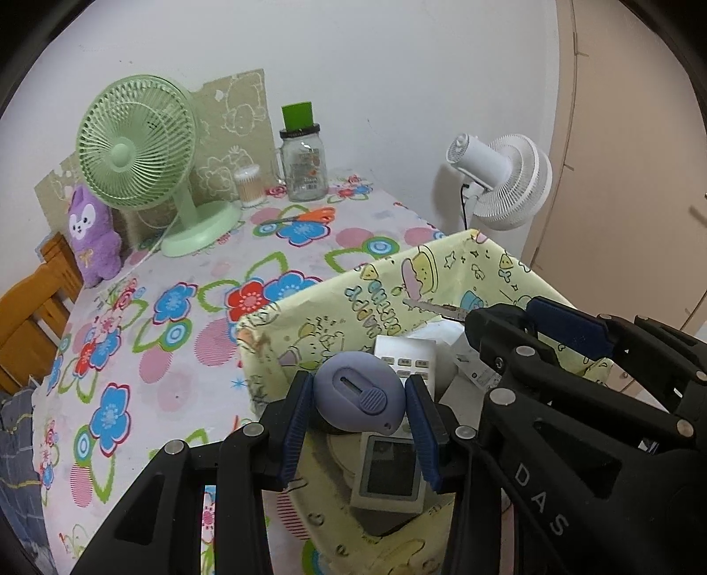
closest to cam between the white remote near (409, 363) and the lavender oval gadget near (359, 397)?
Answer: the lavender oval gadget
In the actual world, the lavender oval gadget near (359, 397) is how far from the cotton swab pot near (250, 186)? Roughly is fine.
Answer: 19 inches
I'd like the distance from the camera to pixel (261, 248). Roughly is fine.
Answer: 15 inches
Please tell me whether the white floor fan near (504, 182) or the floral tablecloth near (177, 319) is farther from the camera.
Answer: the white floor fan
